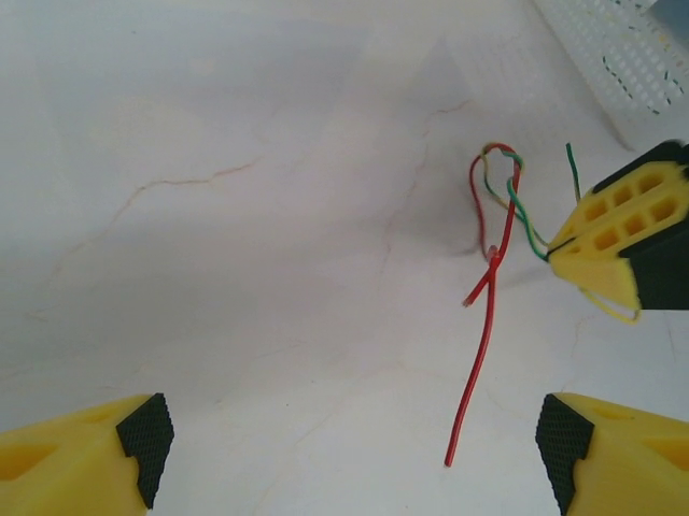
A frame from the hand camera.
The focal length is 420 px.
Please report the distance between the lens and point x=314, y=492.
approx. 209 millimeters
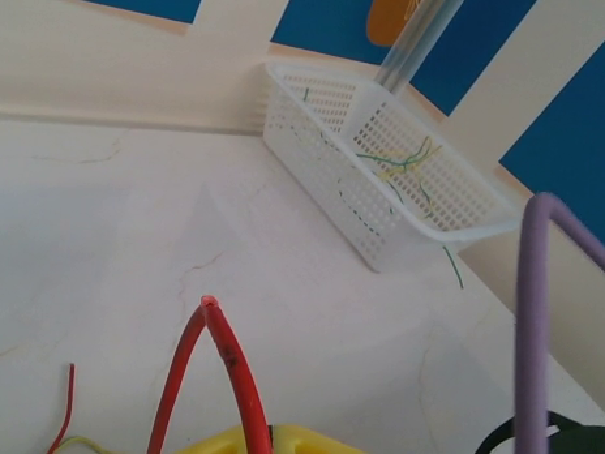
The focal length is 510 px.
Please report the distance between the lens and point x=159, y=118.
approx. 676 millimeters
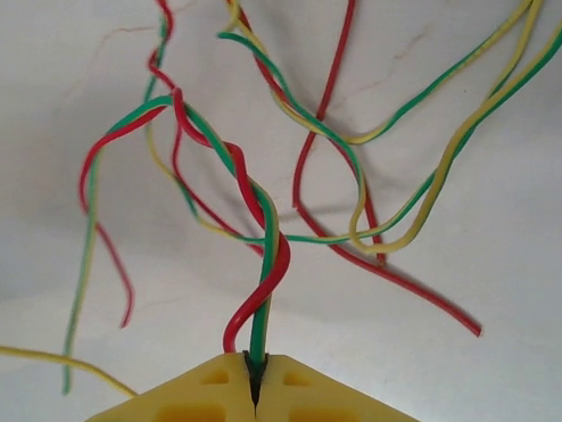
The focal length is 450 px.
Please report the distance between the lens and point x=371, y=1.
approx. 195 millimeters
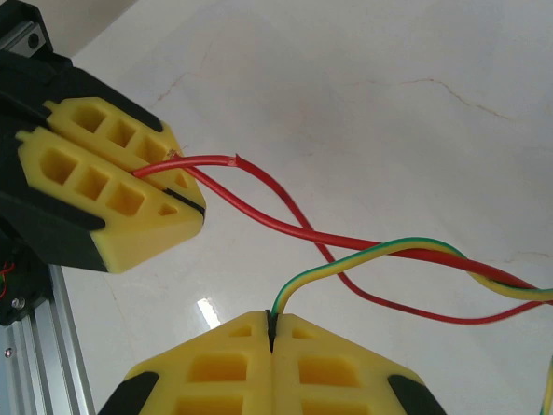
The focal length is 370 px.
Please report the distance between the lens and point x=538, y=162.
approx. 258 millimeters
